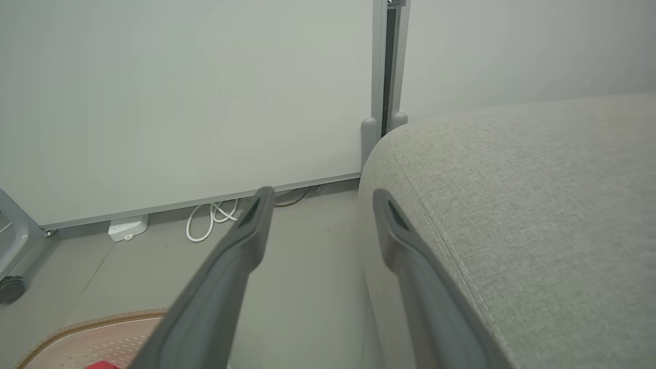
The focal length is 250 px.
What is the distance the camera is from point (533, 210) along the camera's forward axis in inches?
7.29

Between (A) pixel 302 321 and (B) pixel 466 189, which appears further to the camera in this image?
(A) pixel 302 321

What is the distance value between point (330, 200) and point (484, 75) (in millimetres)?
506

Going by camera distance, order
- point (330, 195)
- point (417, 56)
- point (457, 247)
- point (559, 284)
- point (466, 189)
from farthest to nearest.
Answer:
point (330, 195)
point (417, 56)
point (466, 189)
point (457, 247)
point (559, 284)

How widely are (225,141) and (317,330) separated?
0.454 m

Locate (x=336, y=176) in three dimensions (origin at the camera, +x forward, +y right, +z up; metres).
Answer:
(0.711, 0.031, 0.018)

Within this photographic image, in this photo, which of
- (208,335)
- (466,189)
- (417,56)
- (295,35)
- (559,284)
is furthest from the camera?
(417,56)

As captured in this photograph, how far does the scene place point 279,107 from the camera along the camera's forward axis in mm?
563

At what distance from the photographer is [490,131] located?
0.282m

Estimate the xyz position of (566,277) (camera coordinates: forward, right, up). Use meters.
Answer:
(0.145, 0.147, -0.058)

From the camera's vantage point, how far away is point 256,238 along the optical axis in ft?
0.268

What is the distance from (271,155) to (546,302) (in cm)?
57.7

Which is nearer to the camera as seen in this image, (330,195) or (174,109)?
(174,109)

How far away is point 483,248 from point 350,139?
0.495 m

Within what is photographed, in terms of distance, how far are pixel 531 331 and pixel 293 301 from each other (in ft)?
1.486

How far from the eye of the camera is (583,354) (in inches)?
4.61

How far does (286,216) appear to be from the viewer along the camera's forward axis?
0.714m

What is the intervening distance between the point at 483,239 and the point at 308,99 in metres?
0.470

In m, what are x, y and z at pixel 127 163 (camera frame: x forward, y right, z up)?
(0.584, -0.472, 0.047)

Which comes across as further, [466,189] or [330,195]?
[330,195]

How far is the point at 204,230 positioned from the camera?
696 mm

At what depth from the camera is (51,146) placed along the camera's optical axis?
52.7 centimetres

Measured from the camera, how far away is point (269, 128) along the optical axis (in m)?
0.588
